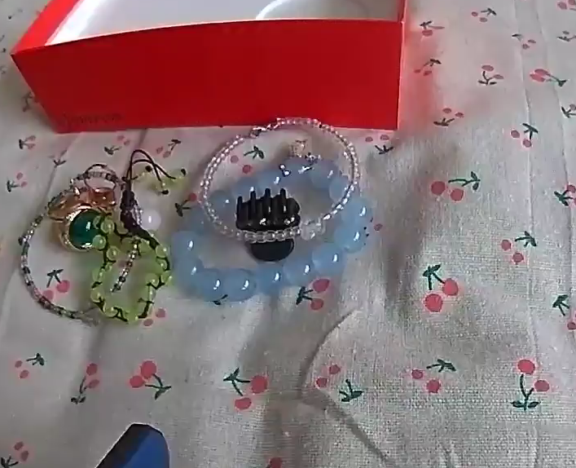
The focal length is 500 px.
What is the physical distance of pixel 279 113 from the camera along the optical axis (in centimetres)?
21.4

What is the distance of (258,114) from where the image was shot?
216 millimetres

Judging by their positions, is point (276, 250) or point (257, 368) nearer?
point (257, 368)

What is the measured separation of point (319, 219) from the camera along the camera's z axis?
18.1 cm

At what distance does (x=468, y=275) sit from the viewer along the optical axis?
165 millimetres

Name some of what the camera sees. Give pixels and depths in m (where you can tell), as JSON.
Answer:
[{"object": "green stone", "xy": [81, 231], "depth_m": 0.199}, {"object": "green bead bracelet", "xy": [129, 280]}, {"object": "clear bead bracelet", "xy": [235, 158]}, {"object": "blue bead bracelet", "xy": [269, 271]}]

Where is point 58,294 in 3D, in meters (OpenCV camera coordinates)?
(-0.097, 0.023, 0.193)

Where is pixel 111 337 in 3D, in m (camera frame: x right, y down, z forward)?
(-0.068, 0.037, 0.178)

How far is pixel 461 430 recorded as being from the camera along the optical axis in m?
0.13

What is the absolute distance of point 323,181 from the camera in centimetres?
19.8

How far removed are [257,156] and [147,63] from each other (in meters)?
0.06

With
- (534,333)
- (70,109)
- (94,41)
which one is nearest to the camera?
(534,333)

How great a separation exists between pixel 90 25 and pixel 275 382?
0.663ft

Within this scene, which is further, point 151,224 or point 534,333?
point 151,224

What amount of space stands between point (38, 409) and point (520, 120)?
22.7 cm

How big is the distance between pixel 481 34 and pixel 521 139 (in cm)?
7.8

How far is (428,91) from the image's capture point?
0.703 feet

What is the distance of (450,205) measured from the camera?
17.9 cm
